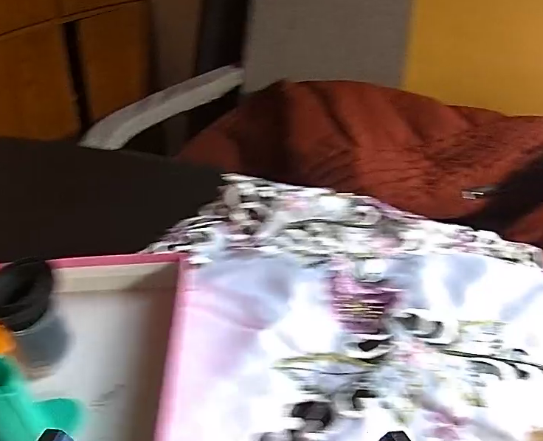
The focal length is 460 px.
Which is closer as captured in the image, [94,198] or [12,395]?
[12,395]

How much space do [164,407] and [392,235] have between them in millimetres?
267

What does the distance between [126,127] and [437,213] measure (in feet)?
1.717

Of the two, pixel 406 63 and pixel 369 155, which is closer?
pixel 369 155

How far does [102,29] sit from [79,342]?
117.8cm

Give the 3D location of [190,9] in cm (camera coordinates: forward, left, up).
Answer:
(134.4, 23.8, 69.3)

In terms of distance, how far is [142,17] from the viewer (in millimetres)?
1348

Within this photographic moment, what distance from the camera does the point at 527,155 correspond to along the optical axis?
23.52 inches

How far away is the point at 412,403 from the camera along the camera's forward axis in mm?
255

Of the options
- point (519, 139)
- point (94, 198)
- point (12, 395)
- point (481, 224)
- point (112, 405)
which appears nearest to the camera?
point (12, 395)

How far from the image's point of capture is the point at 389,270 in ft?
1.230

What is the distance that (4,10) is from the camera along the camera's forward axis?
0.899m

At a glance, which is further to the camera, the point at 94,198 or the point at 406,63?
the point at 406,63

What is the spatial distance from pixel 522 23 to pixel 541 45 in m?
0.054

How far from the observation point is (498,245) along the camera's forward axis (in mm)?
419

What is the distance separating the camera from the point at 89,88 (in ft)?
3.936

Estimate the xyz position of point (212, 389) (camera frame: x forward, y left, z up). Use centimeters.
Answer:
(26.2, 3.5, -10.3)

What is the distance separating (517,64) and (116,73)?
1089 millimetres

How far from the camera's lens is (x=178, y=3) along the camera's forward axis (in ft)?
4.428

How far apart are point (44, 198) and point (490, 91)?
78.3 cm

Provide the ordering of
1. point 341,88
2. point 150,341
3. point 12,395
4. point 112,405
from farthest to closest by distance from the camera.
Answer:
1. point 341,88
2. point 150,341
3. point 112,405
4. point 12,395

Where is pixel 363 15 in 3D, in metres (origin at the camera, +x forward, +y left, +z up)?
(0.870, -0.196, 0.434)

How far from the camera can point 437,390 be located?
26.5 centimetres
